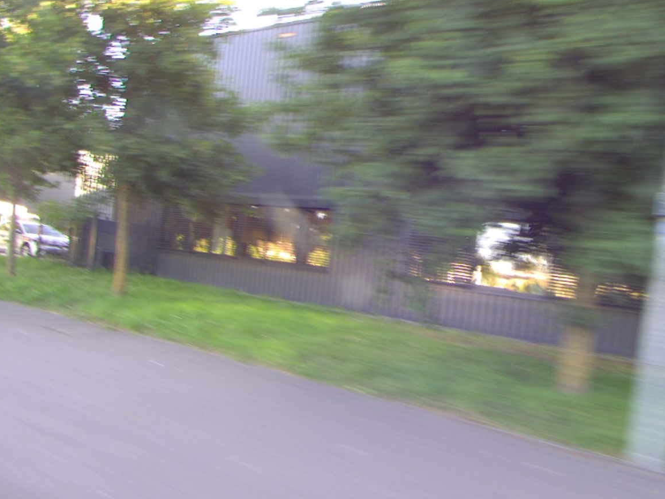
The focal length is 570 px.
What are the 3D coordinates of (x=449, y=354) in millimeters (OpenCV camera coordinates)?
(1836, 1584, 8719)

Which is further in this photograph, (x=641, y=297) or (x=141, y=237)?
(x=141, y=237)

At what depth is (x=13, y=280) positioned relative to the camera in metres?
15.1

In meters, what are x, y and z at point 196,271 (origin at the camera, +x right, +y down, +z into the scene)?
(-4.31, 0.73, 19.37)

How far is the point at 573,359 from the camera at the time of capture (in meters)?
6.51

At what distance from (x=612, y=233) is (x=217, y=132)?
8740mm

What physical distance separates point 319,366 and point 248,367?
0.95 m

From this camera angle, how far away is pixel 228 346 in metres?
8.53

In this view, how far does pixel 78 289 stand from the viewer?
1504cm

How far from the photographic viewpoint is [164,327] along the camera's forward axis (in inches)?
385

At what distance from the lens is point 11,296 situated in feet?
42.0

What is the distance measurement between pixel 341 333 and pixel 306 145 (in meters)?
3.91

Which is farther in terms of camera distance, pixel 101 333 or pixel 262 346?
pixel 101 333

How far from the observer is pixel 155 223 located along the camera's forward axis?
20.9m

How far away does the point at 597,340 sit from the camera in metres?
11.1

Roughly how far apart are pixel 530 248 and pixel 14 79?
8.35 m

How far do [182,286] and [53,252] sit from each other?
25.2 ft

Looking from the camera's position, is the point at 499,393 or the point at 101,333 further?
the point at 101,333

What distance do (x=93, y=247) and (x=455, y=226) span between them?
15998 millimetres

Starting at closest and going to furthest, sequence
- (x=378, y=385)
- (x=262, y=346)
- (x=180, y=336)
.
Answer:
1. (x=378, y=385)
2. (x=262, y=346)
3. (x=180, y=336)

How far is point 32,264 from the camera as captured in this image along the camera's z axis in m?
19.7

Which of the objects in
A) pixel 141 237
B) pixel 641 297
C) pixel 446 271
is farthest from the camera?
pixel 141 237

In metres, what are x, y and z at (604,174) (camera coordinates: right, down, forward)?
(2.61, -0.71, 5.23)
